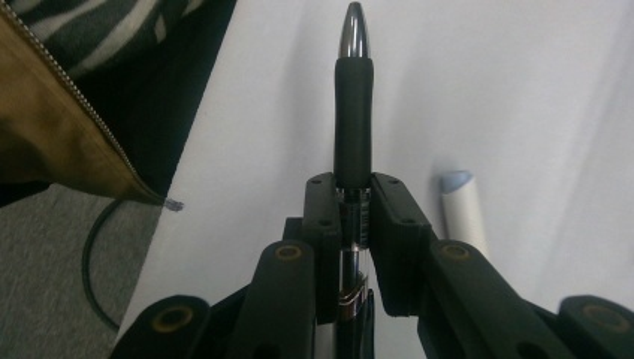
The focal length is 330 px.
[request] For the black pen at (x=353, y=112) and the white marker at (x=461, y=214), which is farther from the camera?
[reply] the white marker
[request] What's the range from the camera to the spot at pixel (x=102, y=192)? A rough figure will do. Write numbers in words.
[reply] twenty-three centimetres
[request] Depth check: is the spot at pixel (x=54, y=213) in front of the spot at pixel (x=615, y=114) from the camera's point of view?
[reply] no
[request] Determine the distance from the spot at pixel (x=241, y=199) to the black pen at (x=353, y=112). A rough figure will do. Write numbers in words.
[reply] six centimetres
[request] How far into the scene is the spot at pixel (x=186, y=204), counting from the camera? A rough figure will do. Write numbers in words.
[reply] twelve centimetres
